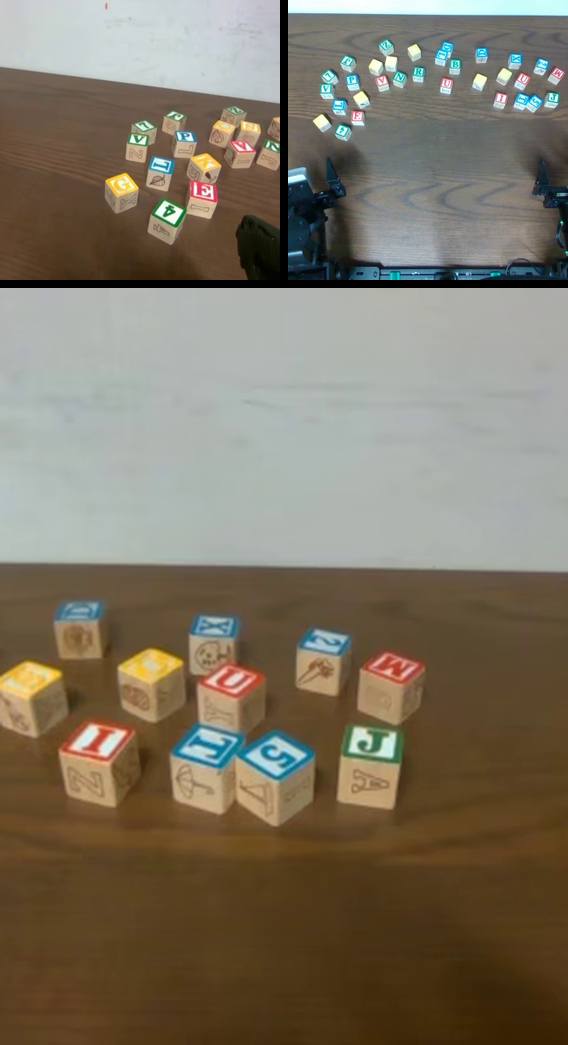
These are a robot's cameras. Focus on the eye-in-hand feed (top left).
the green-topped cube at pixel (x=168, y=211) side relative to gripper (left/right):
right
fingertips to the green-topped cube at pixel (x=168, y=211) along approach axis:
13.6cm
